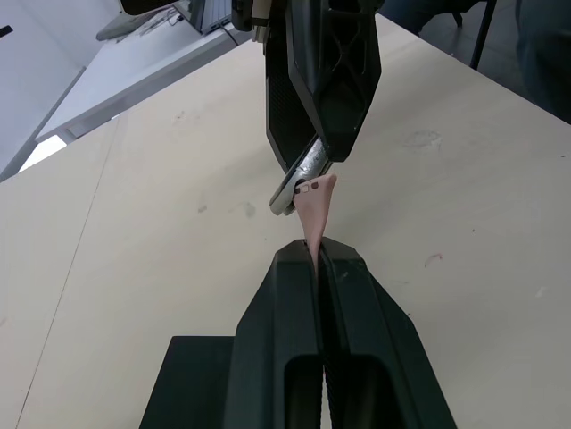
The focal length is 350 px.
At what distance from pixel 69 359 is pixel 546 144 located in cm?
35.9

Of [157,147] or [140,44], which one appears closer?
[157,147]

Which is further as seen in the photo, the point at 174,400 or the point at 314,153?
the point at 314,153

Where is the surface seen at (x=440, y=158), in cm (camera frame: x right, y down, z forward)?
(10.6, -3.8, 23.7)

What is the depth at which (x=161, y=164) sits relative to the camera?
0.423 meters

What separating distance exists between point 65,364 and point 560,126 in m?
0.376

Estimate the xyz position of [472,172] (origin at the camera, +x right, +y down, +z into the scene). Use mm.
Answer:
(117, -27, 218)

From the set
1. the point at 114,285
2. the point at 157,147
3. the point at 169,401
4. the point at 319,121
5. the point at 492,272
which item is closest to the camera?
the point at 169,401

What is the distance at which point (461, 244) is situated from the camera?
18.8 centimetres

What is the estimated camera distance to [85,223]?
410 millimetres

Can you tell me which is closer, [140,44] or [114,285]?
[114,285]

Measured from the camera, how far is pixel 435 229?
0.202 metres

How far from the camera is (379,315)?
66 mm

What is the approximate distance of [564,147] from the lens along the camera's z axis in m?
0.200

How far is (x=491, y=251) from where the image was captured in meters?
0.178

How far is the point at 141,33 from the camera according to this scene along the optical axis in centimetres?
112.2

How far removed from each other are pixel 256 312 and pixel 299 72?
7.9 cm

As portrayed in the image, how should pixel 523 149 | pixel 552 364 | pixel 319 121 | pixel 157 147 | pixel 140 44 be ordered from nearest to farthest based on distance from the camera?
pixel 319 121, pixel 552 364, pixel 523 149, pixel 157 147, pixel 140 44

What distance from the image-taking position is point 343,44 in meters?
0.110

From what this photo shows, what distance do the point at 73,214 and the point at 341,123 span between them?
0.439m

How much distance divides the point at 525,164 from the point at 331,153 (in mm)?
159

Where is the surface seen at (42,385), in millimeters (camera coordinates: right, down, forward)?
(-179, 126, 259)

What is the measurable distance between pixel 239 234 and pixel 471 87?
215 millimetres
